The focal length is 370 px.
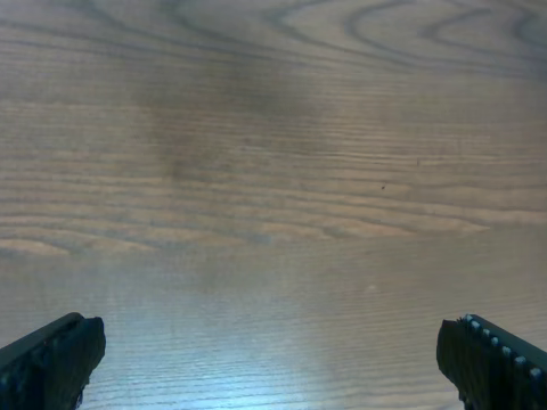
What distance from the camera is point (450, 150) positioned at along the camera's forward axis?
434 mm

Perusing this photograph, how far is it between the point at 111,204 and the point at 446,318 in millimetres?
364

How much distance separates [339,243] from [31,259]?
0.29m

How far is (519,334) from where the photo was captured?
41.5 centimetres

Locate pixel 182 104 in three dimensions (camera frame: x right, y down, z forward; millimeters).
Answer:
(-91, -102, 374)

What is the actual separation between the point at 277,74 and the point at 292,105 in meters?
0.04

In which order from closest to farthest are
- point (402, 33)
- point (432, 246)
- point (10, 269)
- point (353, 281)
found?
point (10, 269) < point (353, 281) < point (432, 246) < point (402, 33)

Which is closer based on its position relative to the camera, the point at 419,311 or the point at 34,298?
the point at 34,298

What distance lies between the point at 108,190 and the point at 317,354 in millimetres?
255

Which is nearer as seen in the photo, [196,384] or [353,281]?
[196,384]

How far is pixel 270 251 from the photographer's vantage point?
36.9 centimetres

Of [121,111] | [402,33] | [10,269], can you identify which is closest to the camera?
[10,269]

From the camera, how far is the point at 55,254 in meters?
0.33

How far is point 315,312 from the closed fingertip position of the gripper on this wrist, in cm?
28.6

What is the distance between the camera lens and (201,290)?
13.73 inches

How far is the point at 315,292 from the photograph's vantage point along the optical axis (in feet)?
1.22

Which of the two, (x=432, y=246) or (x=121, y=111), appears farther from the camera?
(x=432, y=246)

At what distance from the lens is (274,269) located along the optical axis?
0.37m

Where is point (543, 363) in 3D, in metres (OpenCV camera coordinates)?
(0.049, 0.029, 0.067)

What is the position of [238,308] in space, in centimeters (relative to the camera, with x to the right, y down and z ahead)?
(-3.3, 9.9, 35.4)

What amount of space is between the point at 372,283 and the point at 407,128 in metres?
0.18

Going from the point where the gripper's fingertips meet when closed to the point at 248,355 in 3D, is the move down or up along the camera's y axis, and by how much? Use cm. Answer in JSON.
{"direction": "down", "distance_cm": 10.9}

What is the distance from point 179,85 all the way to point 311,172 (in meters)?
0.16

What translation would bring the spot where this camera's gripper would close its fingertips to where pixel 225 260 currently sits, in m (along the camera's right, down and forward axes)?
(-0.046, 0.020, 0.263)

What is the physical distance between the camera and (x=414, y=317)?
1.282 feet

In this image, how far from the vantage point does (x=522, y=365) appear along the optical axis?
2.71 inches

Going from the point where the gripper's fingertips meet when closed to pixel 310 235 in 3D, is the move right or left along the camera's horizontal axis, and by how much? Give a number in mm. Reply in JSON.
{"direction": "right", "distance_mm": 39}
